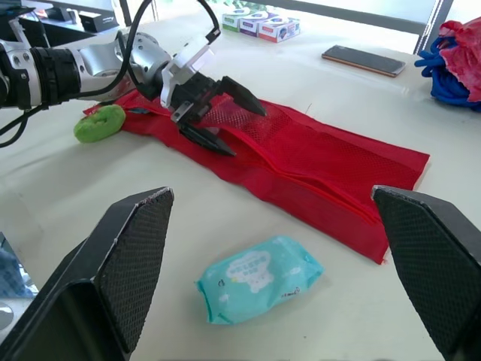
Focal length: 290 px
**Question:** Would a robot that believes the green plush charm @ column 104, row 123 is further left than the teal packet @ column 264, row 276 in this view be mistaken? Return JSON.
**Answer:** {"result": "no"}

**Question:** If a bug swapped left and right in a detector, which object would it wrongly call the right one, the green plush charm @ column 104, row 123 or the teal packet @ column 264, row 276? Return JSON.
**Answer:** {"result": "the green plush charm"}

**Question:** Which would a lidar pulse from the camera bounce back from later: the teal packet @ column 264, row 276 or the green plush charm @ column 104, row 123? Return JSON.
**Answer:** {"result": "the green plush charm"}

